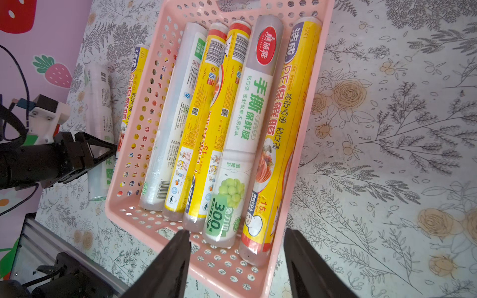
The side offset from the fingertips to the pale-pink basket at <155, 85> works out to 141 mm left.
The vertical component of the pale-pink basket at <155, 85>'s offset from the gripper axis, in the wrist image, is 48 mm up.
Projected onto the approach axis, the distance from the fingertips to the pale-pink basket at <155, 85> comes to 238 mm.
